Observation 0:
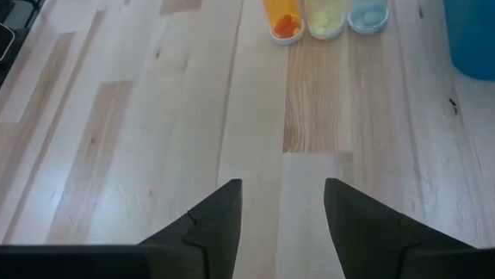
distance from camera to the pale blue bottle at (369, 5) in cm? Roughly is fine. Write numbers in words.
nineteen centimetres
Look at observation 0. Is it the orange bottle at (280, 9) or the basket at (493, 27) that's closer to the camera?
the basket
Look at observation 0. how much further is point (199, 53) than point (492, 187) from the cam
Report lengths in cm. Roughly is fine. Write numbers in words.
ten centimetres
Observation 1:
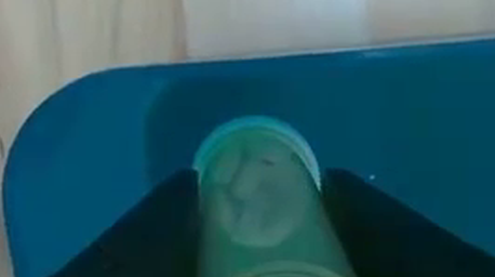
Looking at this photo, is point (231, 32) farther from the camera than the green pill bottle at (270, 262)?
yes
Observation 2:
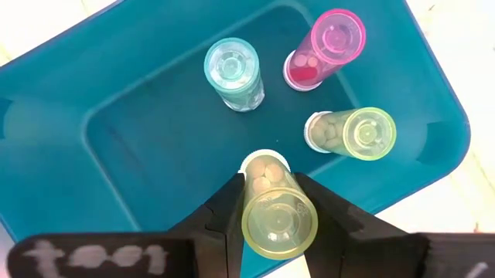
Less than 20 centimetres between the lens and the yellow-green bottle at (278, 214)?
yes
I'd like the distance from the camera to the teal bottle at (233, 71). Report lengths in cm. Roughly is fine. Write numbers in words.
ten centimetres
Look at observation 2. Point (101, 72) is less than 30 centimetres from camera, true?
yes
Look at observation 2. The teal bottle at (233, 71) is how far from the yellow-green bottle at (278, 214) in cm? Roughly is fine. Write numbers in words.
six centimetres
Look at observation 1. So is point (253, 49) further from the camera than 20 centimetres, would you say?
no
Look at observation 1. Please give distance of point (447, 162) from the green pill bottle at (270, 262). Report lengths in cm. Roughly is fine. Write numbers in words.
nine centimetres
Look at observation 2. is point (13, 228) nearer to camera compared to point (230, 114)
yes
